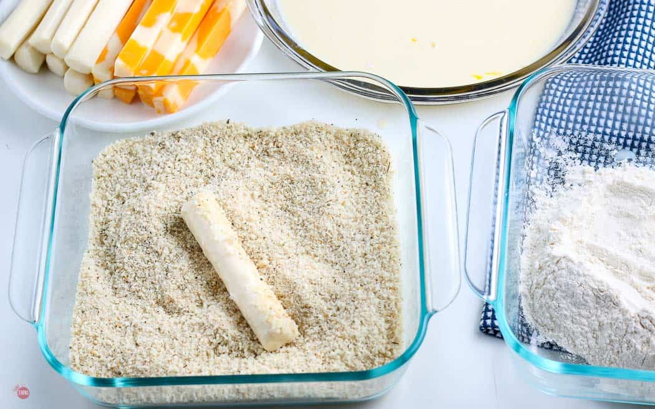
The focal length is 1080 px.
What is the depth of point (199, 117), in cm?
69.4
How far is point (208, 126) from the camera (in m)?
0.67
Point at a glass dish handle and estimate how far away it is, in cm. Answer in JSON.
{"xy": [437, 219], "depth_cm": 62.1}
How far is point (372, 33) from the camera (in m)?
0.76
